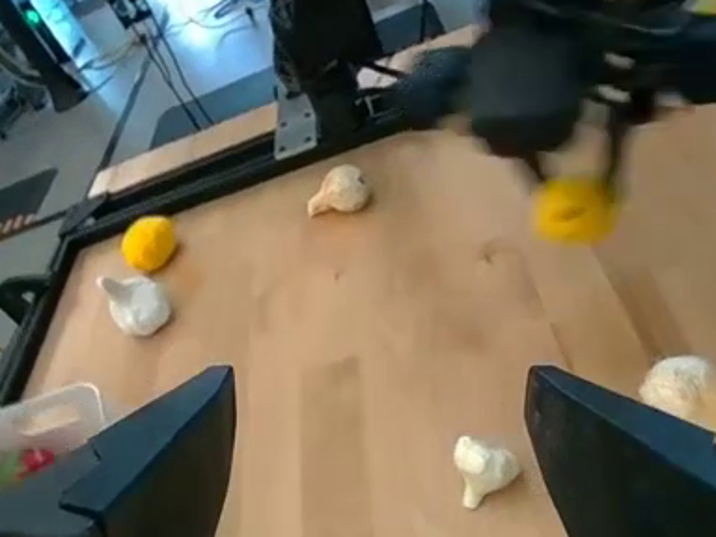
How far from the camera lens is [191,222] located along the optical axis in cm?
68.5

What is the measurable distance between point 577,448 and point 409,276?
41.3 centimetres

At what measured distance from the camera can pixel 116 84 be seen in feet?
13.060

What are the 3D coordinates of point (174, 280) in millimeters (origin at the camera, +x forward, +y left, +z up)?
(620, 192, -13)

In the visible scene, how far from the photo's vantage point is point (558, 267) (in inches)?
17.92

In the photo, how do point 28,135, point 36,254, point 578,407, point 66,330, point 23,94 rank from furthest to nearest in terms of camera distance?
point 23,94
point 28,135
point 36,254
point 66,330
point 578,407

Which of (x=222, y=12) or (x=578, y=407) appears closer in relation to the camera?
(x=578, y=407)

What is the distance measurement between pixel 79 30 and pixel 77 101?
926 millimetres

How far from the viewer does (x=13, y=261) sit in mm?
2777

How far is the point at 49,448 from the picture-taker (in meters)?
0.450

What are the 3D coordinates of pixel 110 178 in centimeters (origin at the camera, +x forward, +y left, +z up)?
(81.7, 33.9, 12.3)

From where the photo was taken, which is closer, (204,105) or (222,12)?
(204,105)

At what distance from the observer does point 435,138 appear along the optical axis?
0.628 meters

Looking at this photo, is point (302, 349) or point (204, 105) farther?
point (204, 105)

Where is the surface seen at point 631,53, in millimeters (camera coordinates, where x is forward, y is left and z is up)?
(308, -134, 105)

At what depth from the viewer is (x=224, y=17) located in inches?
160.05

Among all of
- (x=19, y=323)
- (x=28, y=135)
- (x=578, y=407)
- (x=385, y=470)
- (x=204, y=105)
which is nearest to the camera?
(x=578, y=407)

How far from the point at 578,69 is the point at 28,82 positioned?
487.2cm

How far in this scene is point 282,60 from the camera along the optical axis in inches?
24.79

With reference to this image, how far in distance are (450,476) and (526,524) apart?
0.053 m

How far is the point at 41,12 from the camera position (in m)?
4.264

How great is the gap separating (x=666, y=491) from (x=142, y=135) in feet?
11.462

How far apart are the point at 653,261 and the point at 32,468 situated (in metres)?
0.461
